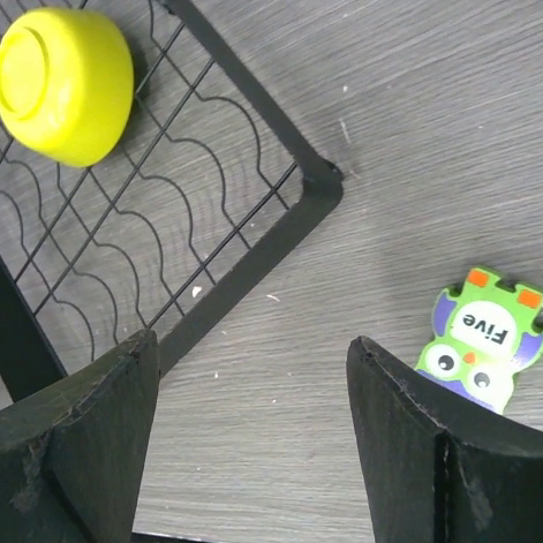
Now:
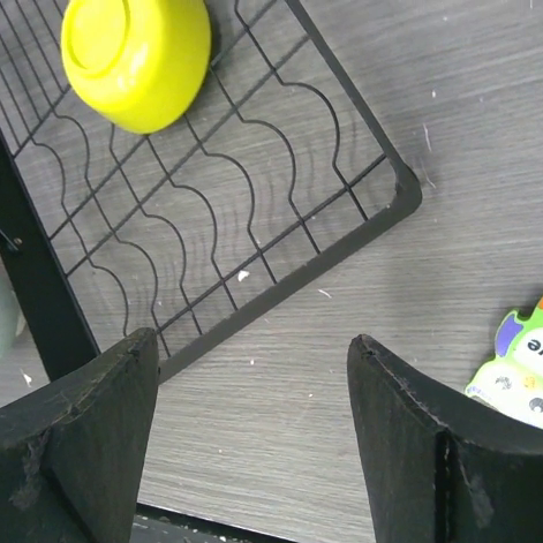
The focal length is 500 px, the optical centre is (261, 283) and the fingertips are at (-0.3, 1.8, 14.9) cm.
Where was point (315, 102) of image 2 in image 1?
[238, 113]
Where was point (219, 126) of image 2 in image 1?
[151, 149]
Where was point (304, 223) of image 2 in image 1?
[239, 231]
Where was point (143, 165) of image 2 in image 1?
[93, 198]
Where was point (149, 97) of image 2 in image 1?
[80, 130]
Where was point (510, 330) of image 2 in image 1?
[444, 308]
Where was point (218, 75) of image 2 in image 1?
[147, 102]
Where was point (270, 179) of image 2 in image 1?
[209, 193]
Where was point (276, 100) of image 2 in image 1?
[204, 117]
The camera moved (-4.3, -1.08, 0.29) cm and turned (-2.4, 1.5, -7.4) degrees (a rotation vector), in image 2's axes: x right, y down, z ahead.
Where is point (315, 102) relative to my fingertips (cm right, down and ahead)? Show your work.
Same point in image 1: (238, 113)
Lens distortion: small
With the camera's turn undone = (238, 113) rotated by (2.4, -1.5, 7.4) degrees = (248, 87)
Shift in x = 248 - 315 = -67 px
Pixels from centre = 248 - 261 = -13 px
Depth = (focal length · move right - pixels from centre · move ahead) / shift = (500 · (-4.3) - (-13) · 0.29) / (-67) = (-2150 - (-3.77)) / (-67) = -2146.23 / (-67) = 32.0 cm
Right of the camera = (x - centre x) · depth / focal length = (315 - 261) · 32.0 / 500 = 3.5 cm
Down from the camera = (y - centre y) · depth / focal length = (102 - 283) · 32.0 / 500 = -11.6 cm
From the fingertips = (right, down, depth) - fingertips = (3.5, -11.6, 32.0) - (-0.3, 1.8, 14.9) = (3.8, -13.4, 17.1) cm
Between the fingers? no
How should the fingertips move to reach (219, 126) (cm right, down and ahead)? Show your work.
Same point in image 1: (151, 149)
Lens distortion: small
With the camera's turn undone = (151, 149) rotated by (2.4, -1.5, 7.4) degrees = (156, 111)
Shift in x = 156 - 219 = -63 px
Pixels from centre = 156 - 261 = -105 px
Depth = (focal length · move right - pixels from centre · move ahead) / shift = (500 · (-4.3) - (-105) · 0.29) / (-63) = (-2150 - (-30.45)) / (-63) = -2119.55 / (-63) = 33.6 cm
Right of the camera = (x - centre x) · depth / focal length = (219 - 261) · 33.6 / 500 = -2.8 cm
Down from the camera = (y - centre y) · depth / focal length = (126 - 283) · 33.6 / 500 = -10.6 cm
From the fingertips = (right, down, depth) - fingertips = (-2.8, -10.6, 33.6) - (-0.3, 1.8, 14.9) = (-2.5, -12.4, 18.7) cm
Between the fingers? no
